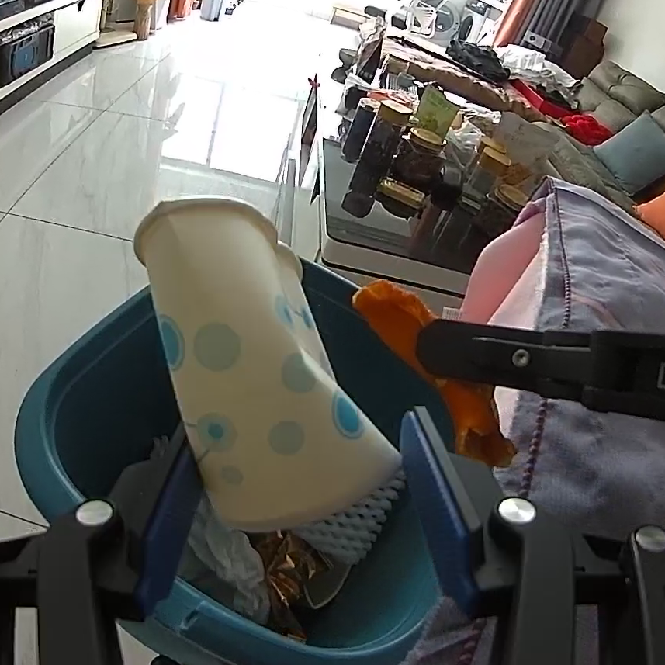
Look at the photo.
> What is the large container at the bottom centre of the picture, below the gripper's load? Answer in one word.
bin
> Depth comparison between the item near (246,358) and the teal bin near (75,413): which is farther?
teal bin
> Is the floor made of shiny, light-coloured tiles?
Yes, the floor has shiny, light-coloured tiles.
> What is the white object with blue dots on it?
a paper cup
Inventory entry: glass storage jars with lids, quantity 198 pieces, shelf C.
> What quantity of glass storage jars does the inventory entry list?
198 pieces
> How far apart are the teal bin near (75,413) and the peel near (401,320) in real space, point to point in inches? Just the number.
5.9
> Does a 2 inches opening suffice to grasp the item near (246,358) across its width?
yep
